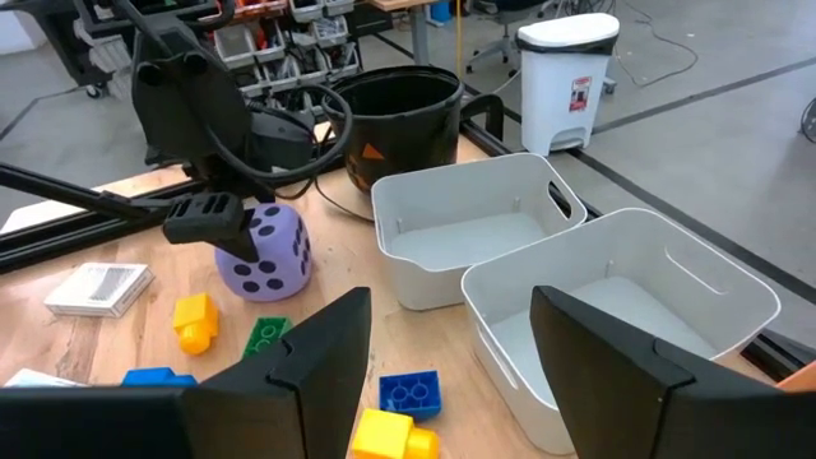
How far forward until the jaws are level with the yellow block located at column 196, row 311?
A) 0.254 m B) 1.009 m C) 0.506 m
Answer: A) 0.254 m
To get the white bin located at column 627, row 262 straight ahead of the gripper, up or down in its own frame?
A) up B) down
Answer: B) down
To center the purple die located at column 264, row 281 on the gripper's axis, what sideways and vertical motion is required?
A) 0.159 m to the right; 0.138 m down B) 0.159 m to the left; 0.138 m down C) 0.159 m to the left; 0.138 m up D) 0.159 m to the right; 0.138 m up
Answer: B) 0.159 m to the left; 0.138 m down
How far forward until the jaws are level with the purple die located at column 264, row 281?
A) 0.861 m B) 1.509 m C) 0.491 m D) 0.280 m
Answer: D) 0.280 m
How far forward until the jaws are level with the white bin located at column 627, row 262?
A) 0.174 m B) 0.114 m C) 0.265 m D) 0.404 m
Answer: C) 0.265 m
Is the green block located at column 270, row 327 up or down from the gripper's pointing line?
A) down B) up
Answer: A) down
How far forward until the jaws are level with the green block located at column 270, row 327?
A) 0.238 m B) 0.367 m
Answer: A) 0.238 m
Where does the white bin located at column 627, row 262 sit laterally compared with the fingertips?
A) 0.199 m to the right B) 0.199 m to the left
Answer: A) 0.199 m to the right
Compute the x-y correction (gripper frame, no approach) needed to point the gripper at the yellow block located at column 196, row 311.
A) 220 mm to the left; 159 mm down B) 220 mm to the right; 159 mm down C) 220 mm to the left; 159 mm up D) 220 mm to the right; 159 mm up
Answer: A) 220 mm to the left; 159 mm down
